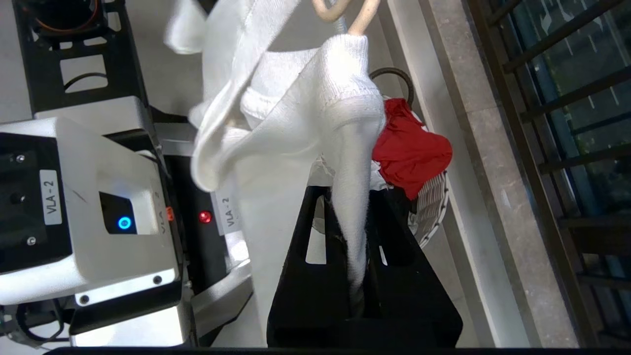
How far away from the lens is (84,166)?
0.921 ft

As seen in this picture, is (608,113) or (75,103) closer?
(75,103)

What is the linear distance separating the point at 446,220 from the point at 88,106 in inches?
38.22

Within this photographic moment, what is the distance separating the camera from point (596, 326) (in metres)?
0.709

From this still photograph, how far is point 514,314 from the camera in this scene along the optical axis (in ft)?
2.757

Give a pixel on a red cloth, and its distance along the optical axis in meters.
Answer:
[411,148], 0.672 meters

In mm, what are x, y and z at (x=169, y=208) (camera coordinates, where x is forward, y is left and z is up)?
(515, 239, -45)

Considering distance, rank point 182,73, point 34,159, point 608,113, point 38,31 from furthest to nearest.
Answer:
point 182,73 > point 608,113 > point 38,31 > point 34,159

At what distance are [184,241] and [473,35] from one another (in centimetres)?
87.7

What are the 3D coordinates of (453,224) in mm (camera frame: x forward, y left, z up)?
(1007, -426, -140)

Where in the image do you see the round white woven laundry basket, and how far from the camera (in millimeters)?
(436, 197), 725 millimeters

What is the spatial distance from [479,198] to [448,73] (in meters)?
0.347

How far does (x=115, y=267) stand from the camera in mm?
300

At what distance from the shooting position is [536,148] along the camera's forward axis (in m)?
0.771

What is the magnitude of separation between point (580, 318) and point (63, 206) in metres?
0.977

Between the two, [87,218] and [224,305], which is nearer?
[87,218]

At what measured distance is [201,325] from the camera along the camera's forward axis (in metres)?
0.658

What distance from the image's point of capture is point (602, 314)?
71.1 cm

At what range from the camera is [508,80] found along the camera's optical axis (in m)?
0.795
